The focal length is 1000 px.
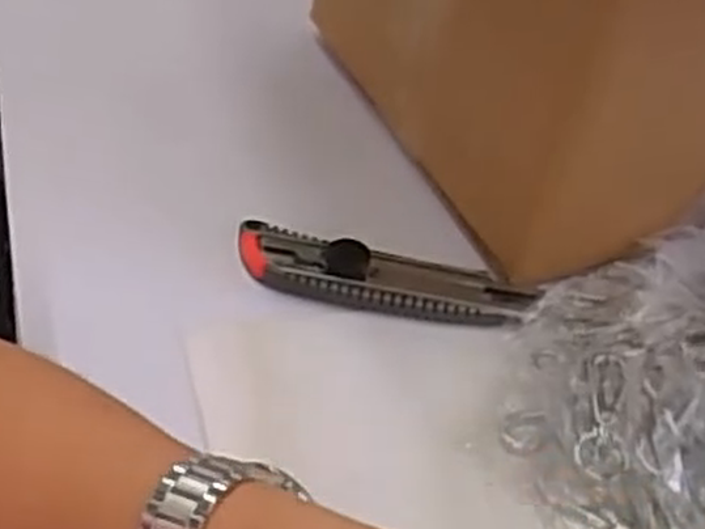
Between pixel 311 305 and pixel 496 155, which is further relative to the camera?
pixel 496 155

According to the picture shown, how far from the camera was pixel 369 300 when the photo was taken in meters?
0.469

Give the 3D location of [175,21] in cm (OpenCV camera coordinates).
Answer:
(-18.1, -24.9, 102.4)

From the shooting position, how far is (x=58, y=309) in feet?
1.554

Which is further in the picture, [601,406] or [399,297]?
[399,297]

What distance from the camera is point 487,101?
1.730 ft

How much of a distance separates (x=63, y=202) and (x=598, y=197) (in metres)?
0.276

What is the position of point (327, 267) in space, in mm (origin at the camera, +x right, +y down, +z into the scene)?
(-12, 2, 479)

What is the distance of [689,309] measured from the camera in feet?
1.539

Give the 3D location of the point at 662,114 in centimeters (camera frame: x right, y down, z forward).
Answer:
(15.5, -7.5, 50.1)

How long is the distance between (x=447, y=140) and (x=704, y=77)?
0.447ft

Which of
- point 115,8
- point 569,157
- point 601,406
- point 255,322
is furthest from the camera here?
point 115,8

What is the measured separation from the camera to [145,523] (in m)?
0.299

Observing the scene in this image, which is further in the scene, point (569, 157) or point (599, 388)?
point (569, 157)

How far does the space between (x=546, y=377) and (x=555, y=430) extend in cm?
3.0

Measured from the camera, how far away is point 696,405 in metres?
0.401

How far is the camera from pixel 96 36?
3.519 feet

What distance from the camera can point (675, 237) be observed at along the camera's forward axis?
497 mm

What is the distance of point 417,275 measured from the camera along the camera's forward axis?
48.3 cm

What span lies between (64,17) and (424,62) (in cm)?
65.2

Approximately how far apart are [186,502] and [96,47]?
868mm

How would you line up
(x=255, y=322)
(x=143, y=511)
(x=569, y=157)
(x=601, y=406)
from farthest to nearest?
1. (x=569, y=157)
2. (x=255, y=322)
3. (x=601, y=406)
4. (x=143, y=511)

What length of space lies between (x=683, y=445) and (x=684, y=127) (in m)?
0.179
